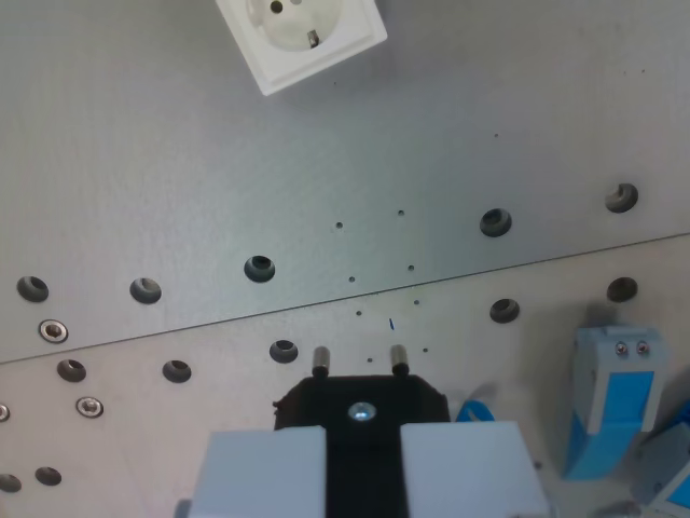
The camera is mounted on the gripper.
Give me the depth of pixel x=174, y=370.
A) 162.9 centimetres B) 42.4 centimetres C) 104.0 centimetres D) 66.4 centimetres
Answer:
B
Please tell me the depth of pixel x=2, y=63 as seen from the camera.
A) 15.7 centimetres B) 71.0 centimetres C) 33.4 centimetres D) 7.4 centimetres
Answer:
C
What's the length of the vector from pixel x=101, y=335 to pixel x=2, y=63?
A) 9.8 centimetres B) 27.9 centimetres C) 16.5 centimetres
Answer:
C
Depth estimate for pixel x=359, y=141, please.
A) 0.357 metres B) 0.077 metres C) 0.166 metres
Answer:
A
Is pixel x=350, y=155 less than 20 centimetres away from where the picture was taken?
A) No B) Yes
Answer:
A
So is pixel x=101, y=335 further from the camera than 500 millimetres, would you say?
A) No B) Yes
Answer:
A
